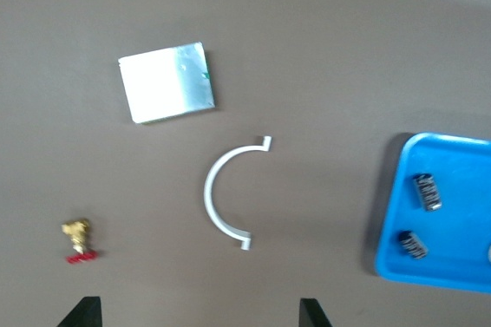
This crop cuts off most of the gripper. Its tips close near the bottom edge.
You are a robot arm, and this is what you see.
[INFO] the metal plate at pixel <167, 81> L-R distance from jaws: 7.4 cm left
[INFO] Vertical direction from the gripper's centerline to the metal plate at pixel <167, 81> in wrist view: Up
